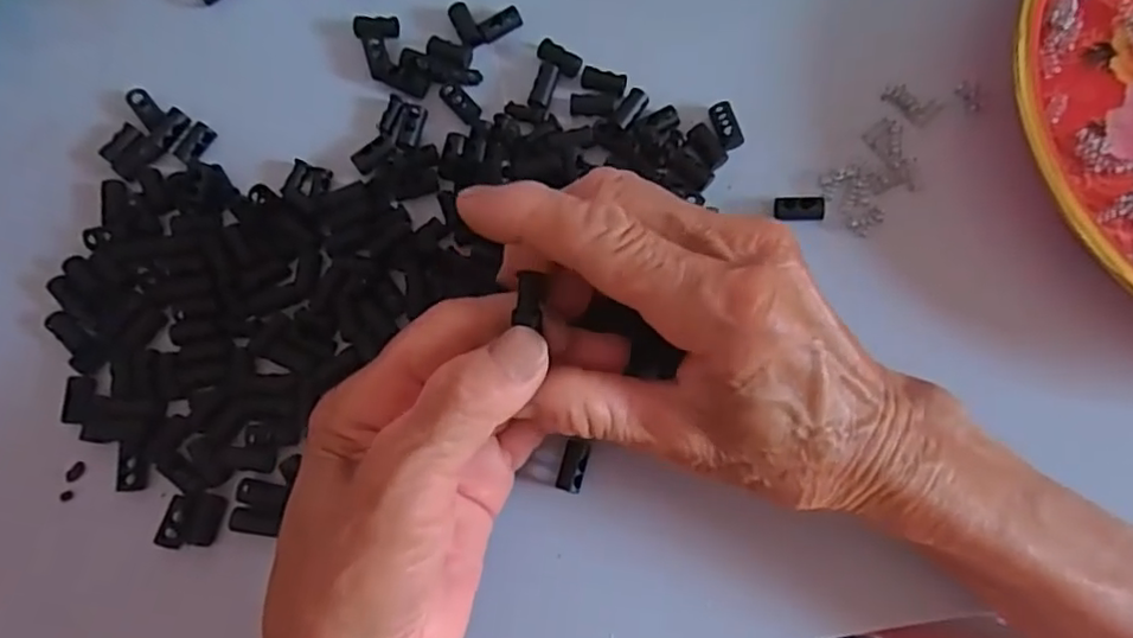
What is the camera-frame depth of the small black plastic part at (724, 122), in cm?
28.9
